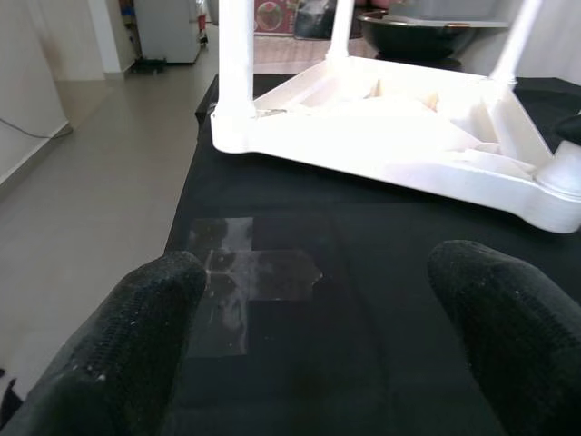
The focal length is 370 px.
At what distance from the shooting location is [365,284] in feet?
0.85

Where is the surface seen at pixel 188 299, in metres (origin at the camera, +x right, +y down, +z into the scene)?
(-0.025, 0.020, 0.088)

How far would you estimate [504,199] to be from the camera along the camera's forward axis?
1.051ft

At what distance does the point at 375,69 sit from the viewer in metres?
0.59

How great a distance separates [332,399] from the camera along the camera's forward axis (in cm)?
19.3

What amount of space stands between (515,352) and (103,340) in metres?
0.07

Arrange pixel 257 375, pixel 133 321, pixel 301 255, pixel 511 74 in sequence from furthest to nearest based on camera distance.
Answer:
pixel 511 74 → pixel 301 255 → pixel 257 375 → pixel 133 321

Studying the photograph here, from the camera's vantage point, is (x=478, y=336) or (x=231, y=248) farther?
(x=231, y=248)

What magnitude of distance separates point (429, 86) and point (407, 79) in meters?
0.04

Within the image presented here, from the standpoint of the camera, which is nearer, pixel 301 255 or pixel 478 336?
pixel 478 336

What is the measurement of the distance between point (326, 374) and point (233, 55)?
28.9 centimetres

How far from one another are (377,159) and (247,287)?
17.6 cm

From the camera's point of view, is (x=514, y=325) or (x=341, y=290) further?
(x=341, y=290)

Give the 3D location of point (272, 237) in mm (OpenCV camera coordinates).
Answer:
(-17, 16, 301)

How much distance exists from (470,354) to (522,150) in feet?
1.26

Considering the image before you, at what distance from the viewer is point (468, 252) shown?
0.09 meters

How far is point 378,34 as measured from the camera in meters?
1.00

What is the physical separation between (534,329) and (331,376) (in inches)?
6.19

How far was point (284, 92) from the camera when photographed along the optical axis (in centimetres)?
47.4

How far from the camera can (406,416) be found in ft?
0.61

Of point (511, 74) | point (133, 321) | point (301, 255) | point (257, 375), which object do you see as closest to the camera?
point (133, 321)

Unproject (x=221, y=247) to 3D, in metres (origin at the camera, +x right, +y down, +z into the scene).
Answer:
(-0.057, 0.024, 0.289)

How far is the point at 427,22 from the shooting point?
2.956 ft
